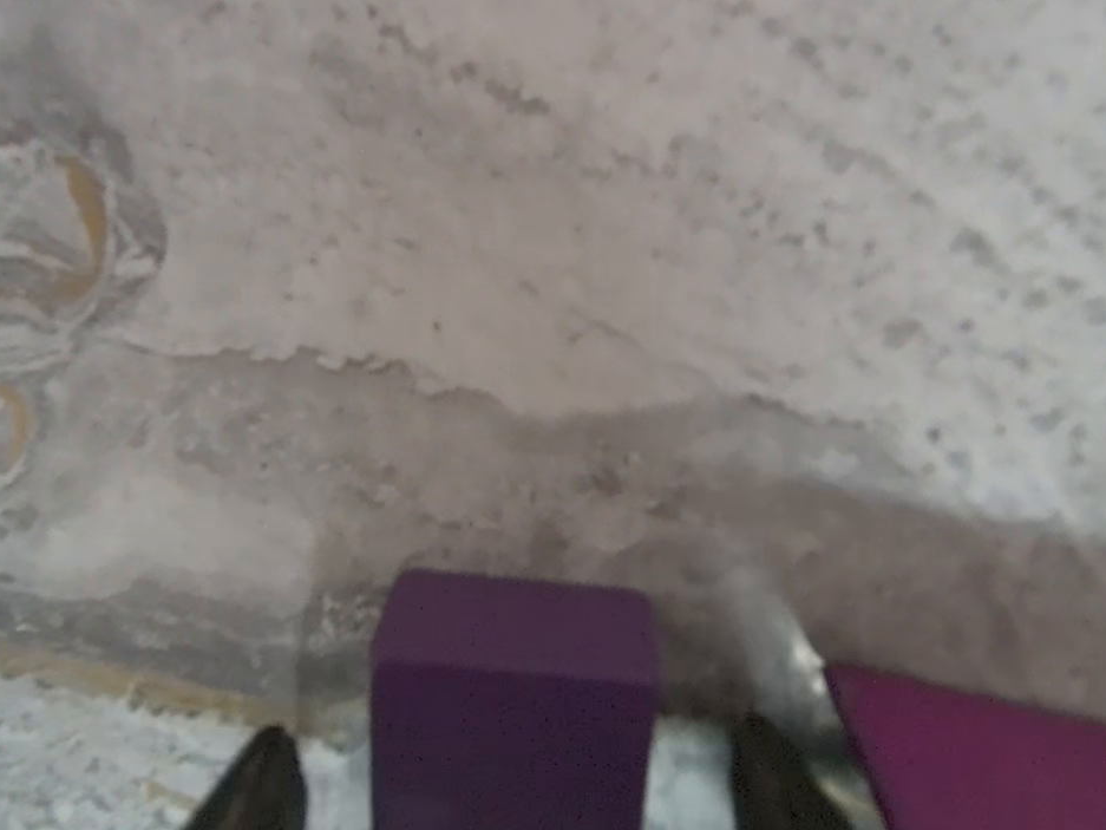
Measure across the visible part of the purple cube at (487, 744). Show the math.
True size ~ 2.8 cm
Edge pixels: (370, 732), (648, 761)
Size in the image = sqrt((648 - 370)**2 + (761 - 732)**2) = 280 px
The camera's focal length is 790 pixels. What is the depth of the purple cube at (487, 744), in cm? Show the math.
Distance = focal length * true size / size in the image = 790 * 2.8 / 280 = 7.9 cm
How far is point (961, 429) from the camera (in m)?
0.082
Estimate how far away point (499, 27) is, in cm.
7.6
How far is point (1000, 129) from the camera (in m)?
0.074
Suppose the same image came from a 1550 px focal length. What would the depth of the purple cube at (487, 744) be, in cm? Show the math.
Distance = focal length * true size / size in the image = 1550 * 2.8 / 280 = 15.5 cm
